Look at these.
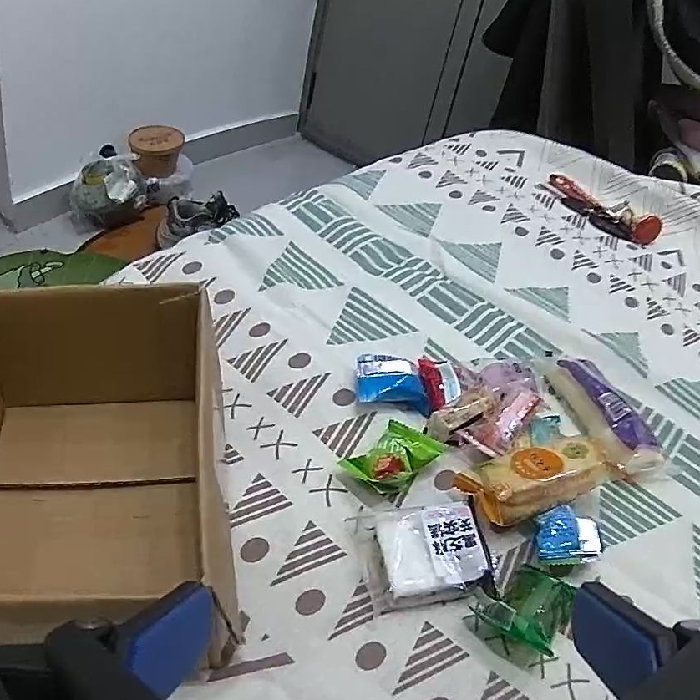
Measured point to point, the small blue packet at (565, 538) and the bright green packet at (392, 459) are 11.2 cm apart.
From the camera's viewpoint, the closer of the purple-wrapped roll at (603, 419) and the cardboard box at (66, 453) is the cardboard box.
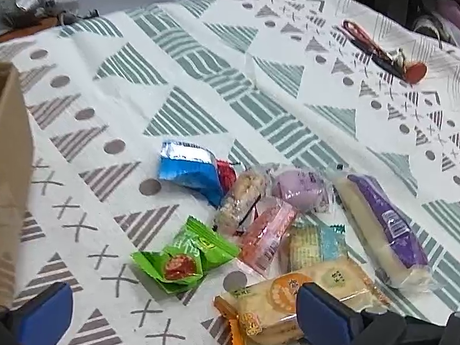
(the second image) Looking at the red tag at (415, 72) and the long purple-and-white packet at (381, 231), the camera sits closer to the long purple-and-white packet.
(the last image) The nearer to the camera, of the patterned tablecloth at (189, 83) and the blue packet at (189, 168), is the blue packet.
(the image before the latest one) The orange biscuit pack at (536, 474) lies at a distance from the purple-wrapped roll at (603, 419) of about 10.6 cm.
